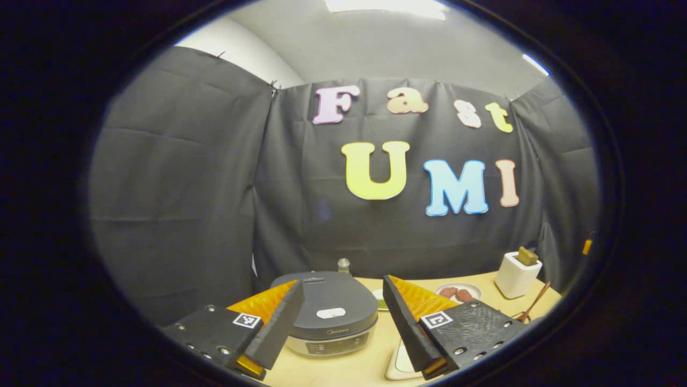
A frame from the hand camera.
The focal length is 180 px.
If I'm looking through this camera, how far away is pixel <207, 127>? Don't use digits.
sixty-two centimetres

What's the camera's distance to pixel <308, 189>? Don't use digits.
eighty-nine centimetres

Can you tell how far pixel <452, 262> is from the camera? Don't use digits.
seventy centimetres

